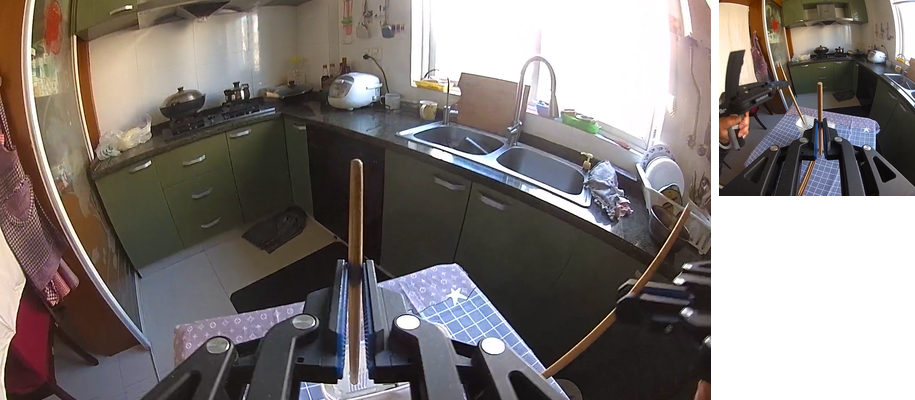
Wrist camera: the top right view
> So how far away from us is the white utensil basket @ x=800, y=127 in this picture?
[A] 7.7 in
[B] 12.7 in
[B]
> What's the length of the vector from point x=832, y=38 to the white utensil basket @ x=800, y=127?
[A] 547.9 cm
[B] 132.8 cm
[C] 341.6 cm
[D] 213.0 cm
[D]
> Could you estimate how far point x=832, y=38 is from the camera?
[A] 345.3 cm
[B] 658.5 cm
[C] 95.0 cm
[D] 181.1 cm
[D]
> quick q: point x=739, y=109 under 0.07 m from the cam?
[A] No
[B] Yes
[A]
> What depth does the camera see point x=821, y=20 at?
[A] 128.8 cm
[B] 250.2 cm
[A]
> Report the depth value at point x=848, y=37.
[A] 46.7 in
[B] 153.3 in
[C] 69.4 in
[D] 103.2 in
[C]
